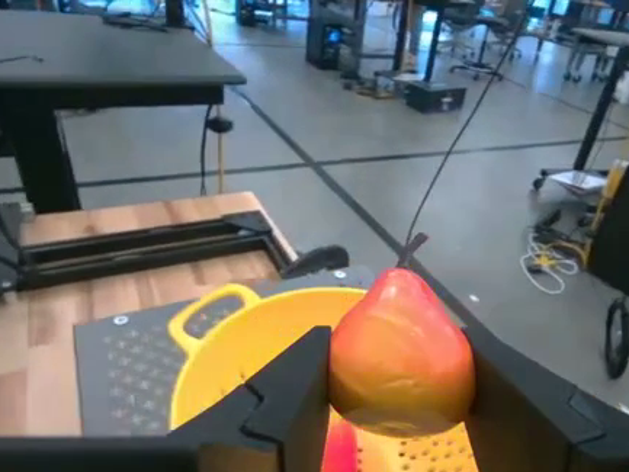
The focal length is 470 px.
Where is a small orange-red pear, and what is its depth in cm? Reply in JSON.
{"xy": [403, 376], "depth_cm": 9.0}
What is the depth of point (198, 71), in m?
0.917
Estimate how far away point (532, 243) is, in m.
2.582
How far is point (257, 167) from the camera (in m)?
2.967
